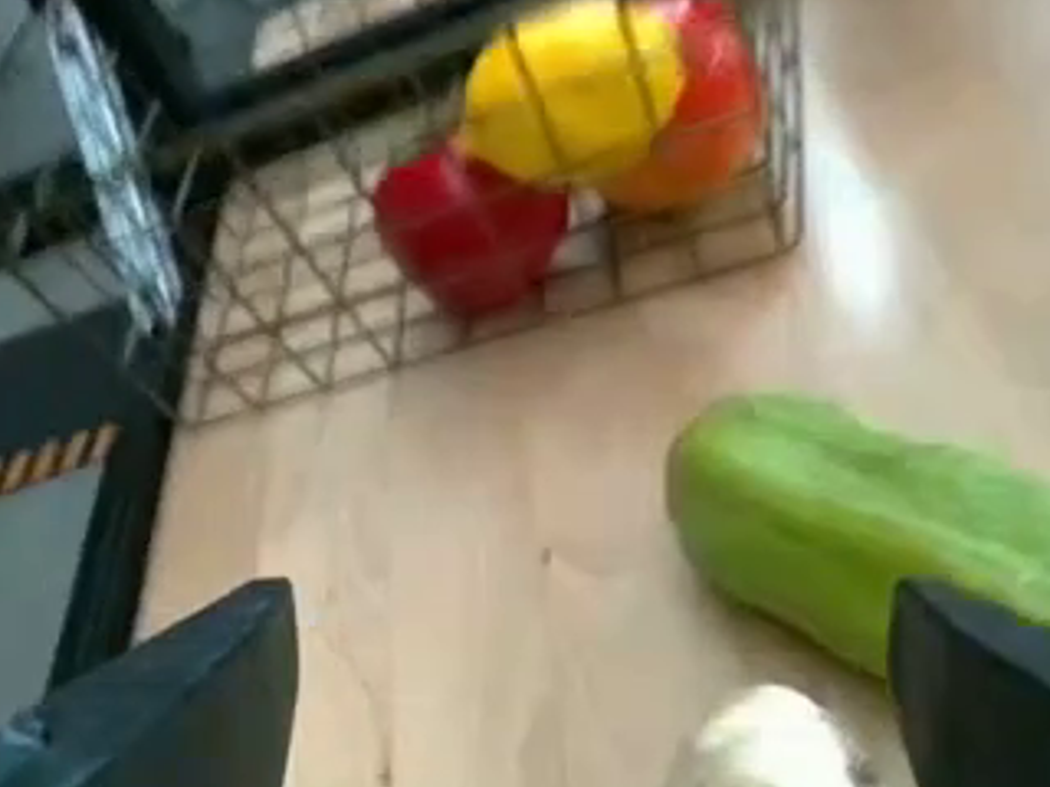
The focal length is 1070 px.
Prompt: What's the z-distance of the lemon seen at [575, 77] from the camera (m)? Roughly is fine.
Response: around 0.32 m

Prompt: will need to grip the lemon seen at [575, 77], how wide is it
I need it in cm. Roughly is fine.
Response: around 7 cm

